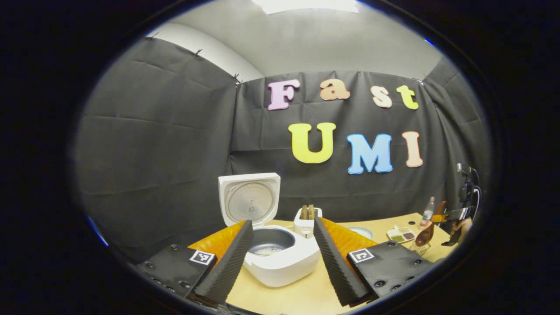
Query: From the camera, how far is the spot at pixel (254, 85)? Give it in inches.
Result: Close to 50.9 inches.
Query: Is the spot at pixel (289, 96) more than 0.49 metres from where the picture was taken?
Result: Yes
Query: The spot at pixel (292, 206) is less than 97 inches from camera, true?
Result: Yes
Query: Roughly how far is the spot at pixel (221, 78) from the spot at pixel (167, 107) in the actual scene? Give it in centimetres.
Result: Best guess: 75.4 centimetres.
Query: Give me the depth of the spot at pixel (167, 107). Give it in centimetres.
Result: Close to 62.2 centimetres.
